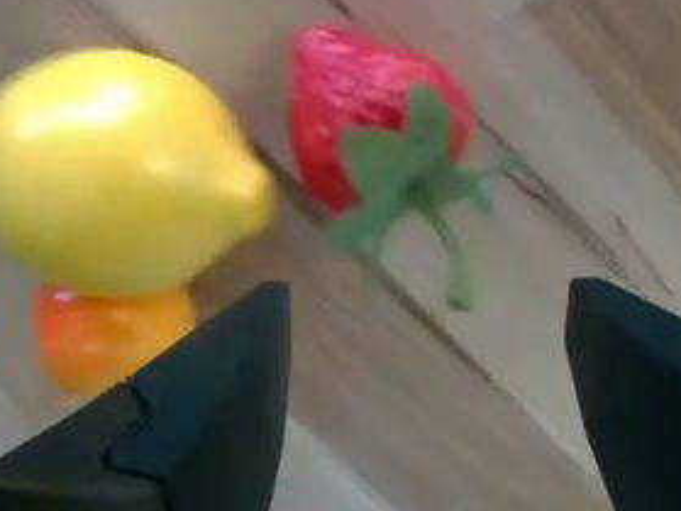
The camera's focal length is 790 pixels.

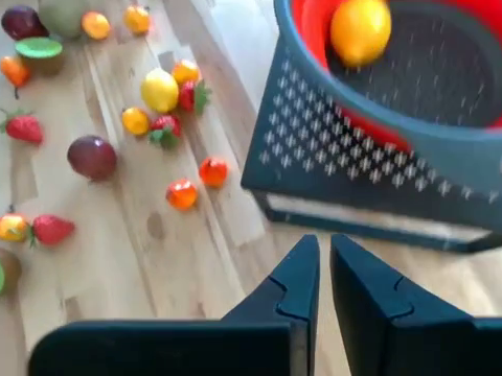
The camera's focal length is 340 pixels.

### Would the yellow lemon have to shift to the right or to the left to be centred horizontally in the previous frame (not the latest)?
right

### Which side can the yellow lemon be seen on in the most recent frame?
right

